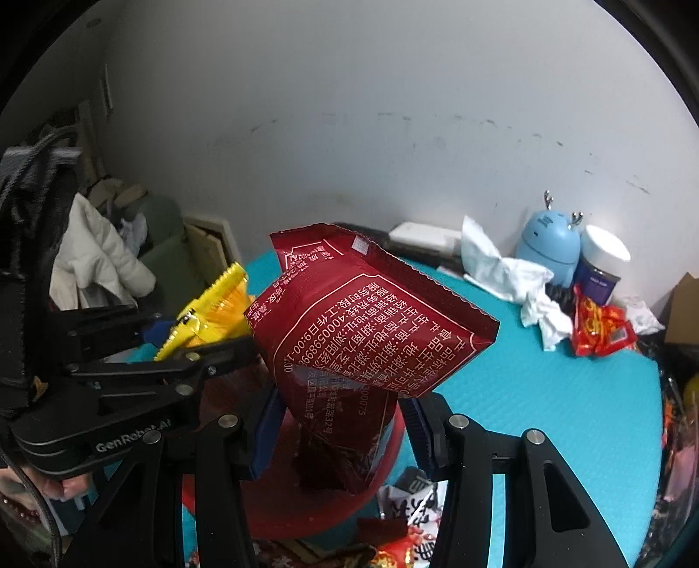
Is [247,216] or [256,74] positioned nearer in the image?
[256,74]

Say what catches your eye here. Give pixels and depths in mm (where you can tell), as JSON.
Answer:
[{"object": "dark red snack packet", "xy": [357, 332], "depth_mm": 66}, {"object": "yellow packet", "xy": [210, 310], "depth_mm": 131}, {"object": "white-lidded jar", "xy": [601, 265]}, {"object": "blue round gadget", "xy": [552, 244], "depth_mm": 228}]

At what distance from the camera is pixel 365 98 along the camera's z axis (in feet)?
1.039

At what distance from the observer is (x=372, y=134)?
1.155 ft

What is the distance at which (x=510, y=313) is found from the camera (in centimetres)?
25.7

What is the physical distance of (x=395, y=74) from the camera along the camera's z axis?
0.269 meters

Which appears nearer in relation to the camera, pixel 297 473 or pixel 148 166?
pixel 297 473

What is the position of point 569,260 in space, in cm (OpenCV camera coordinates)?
(25.8, -4.4, 22.5)

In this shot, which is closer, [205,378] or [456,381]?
[205,378]

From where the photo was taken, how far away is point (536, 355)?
214 mm

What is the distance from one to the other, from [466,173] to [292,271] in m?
0.329

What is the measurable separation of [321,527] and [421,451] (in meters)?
0.079

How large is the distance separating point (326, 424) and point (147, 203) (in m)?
1.241

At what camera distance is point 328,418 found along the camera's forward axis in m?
0.091

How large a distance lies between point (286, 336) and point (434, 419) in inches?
2.05

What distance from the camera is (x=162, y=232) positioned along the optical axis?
2.908 feet

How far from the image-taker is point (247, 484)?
0.157m

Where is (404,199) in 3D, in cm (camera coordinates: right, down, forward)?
(9.4, -15.4, 39.3)
